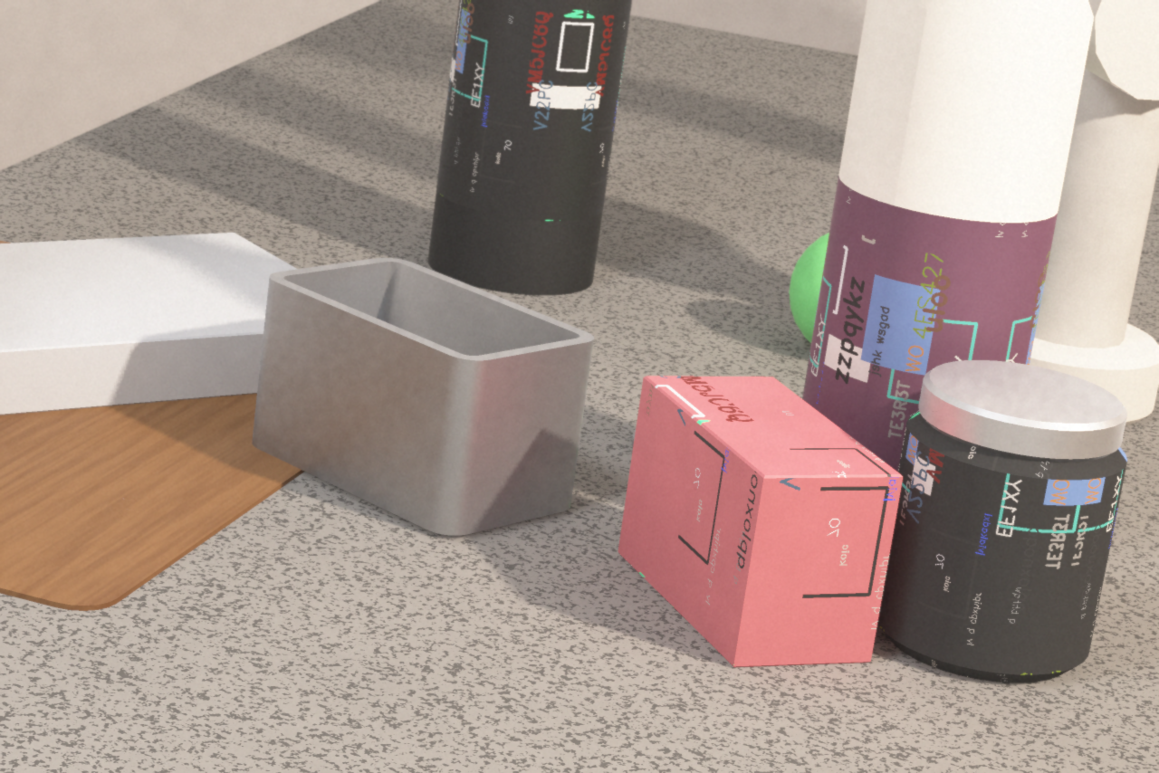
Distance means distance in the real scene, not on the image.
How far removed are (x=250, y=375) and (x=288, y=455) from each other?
8.6 centimetres

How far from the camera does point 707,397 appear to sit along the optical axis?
1154 mm

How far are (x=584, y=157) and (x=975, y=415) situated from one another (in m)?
0.474

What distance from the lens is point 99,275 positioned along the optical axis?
1358 mm

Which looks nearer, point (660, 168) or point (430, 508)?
point (430, 508)

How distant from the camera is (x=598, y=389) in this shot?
1.397m

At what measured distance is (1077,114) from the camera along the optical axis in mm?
1419

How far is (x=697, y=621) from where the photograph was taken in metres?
1.124

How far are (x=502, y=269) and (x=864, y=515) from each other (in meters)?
0.471

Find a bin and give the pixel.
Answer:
[421,395]

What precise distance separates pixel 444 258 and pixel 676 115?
489 millimetres

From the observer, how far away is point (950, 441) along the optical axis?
3.611ft

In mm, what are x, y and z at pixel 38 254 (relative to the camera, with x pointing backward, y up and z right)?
(-1377, 61, -250)

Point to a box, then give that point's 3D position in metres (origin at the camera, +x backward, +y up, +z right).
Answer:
(759, 520), at (-1.078, -0.048, 0.065)

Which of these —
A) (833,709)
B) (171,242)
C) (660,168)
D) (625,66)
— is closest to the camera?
(833,709)

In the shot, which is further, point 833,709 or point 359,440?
point 359,440

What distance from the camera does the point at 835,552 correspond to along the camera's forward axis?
1095mm

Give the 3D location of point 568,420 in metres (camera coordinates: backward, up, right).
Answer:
(-1.210, -0.014, -0.005)

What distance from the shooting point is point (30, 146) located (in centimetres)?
467.3
